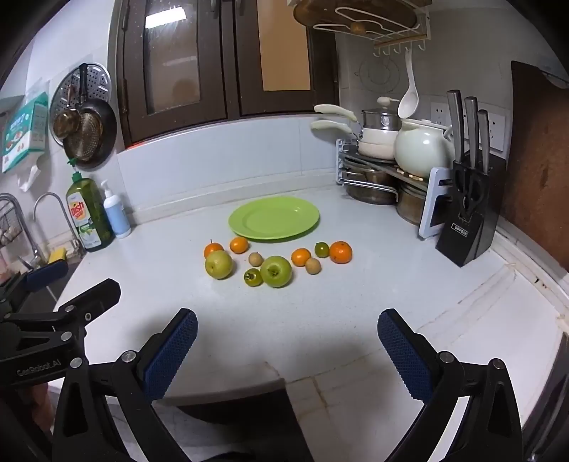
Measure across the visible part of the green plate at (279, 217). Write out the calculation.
Real size ~ 21.9 cm
Edges: (228, 222), (319, 213)
Size in pixels = sqrt((319 - 228)**2 + (222 - 213)**2) = 91 px
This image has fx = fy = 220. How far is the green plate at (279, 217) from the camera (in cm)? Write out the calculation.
Distance = focal length * real size / size in pixels = 220 * 21.9 / 91 = 52.9 cm
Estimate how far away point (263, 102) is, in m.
0.60
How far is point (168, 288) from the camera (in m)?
0.36
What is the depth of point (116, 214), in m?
0.49
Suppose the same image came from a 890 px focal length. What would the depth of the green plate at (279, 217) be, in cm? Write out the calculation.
Distance = focal length * real size / size in pixels = 890 * 21.9 / 91 = 214.2 cm
